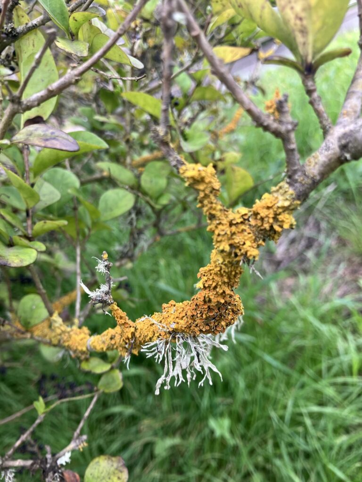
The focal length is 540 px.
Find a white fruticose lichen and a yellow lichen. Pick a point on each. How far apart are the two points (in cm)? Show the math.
White fruticose lichen: pixel (183, 357), depth: about 25.0 cm
Yellow lichen: pixel (212, 277), depth: about 24.0 cm
Gap across the image: about 4.0 cm
Depth gap = 25.0 - 24.0 = 1.0 cm
Total distance = sqrt(gap across the image^2 + depth gap^2) = sqrt(4.0^2 + 1.0^2) = 4.1 cm
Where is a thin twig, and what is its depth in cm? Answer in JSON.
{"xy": [289, 137], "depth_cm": 26.4}
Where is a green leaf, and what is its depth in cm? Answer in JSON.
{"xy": [40, 73], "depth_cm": 28.5}
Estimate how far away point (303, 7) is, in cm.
23.2
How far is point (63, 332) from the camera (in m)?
0.317
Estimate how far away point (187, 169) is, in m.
0.254
